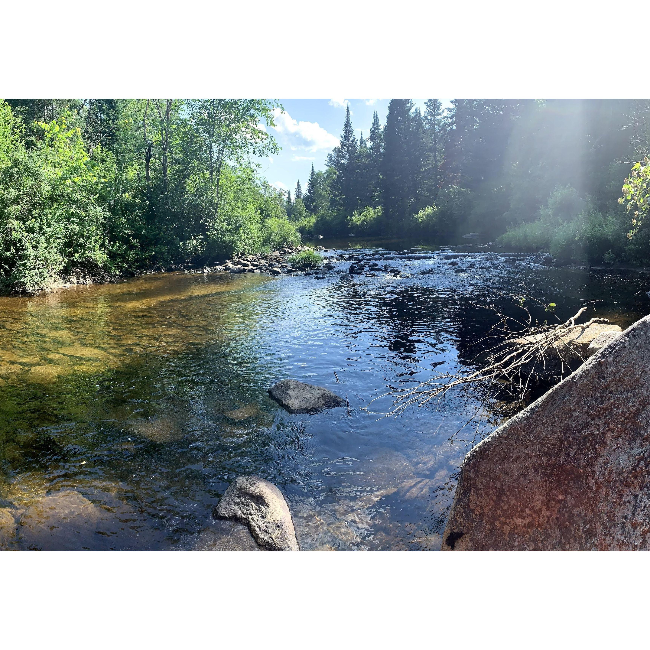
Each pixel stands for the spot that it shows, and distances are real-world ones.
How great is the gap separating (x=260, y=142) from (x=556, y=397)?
101ft

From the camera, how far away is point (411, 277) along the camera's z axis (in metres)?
20.1

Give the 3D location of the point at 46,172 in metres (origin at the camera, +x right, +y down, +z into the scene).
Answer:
(-12.41, -6.78, 18.38)

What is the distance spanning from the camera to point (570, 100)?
98.9ft

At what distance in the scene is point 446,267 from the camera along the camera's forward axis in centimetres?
2184

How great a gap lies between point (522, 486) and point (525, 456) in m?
0.20

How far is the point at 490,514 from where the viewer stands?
287 centimetres

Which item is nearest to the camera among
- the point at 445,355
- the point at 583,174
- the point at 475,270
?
the point at 445,355

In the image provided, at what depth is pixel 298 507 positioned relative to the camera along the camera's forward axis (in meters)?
4.48

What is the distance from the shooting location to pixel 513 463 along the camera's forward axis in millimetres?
2754

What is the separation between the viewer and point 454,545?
3.19 metres

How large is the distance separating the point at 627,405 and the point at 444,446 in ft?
11.2

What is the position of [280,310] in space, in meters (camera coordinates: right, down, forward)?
(-1.50, -0.48, 13.86)

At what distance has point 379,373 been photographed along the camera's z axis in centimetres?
814

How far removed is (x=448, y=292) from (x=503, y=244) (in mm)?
16678

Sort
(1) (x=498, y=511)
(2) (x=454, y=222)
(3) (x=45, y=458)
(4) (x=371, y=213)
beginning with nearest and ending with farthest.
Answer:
1. (1) (x=498, y=511)
2. (3) (x=45, y=458)
3. (2) (x=454, y=222)
4. (4) (x=371, y=213)

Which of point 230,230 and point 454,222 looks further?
point 454,222

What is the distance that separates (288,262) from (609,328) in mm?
22041

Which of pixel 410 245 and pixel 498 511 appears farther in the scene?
pixel 410 245

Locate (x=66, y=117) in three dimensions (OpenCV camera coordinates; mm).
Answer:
(-14544, -11683, 23203)

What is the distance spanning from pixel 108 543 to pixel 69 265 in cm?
1967

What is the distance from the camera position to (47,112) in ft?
118

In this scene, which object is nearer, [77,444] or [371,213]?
[77,444]
